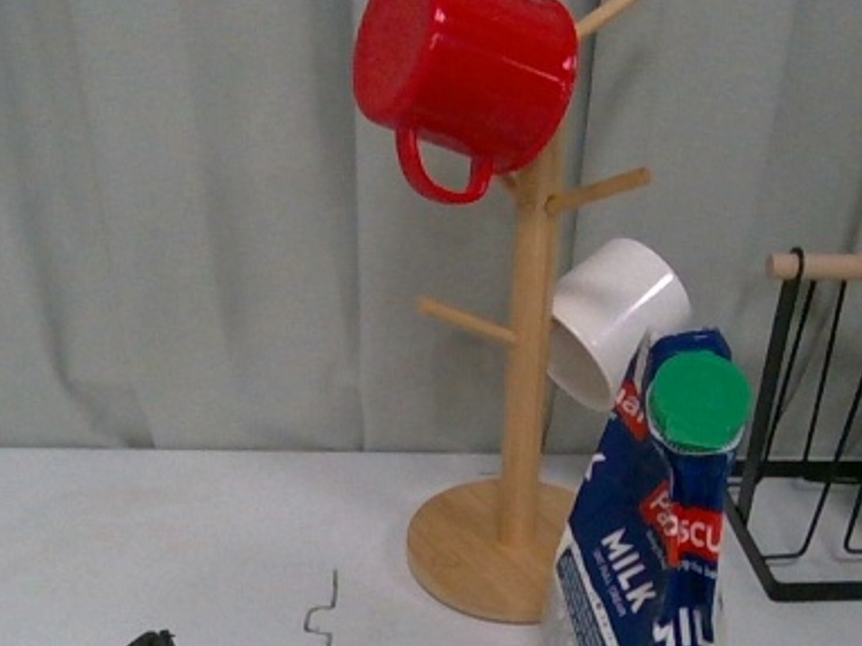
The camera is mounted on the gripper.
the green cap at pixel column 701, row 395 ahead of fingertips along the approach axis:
0.17 m
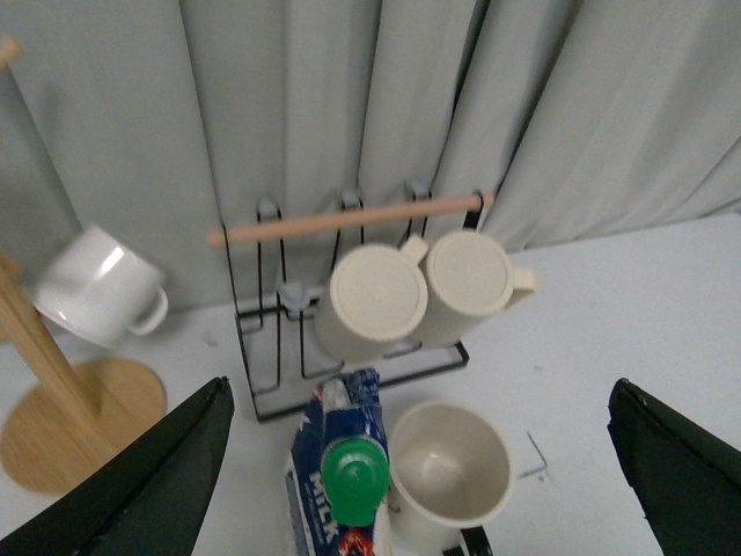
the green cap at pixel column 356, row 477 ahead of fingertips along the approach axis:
0.06 m
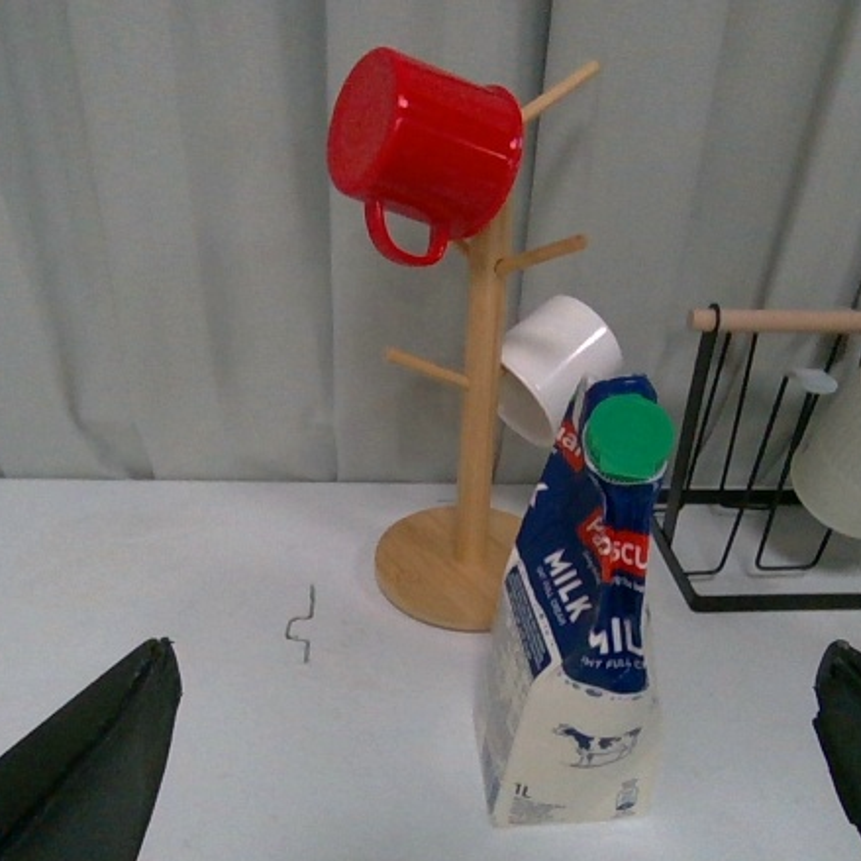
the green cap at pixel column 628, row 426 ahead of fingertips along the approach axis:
0.18 m
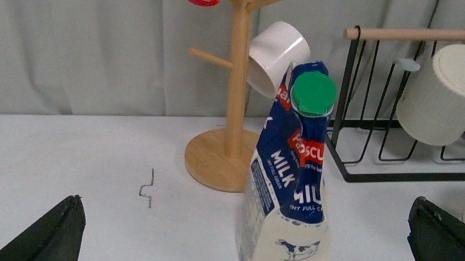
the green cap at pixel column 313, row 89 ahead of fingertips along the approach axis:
0.17 m
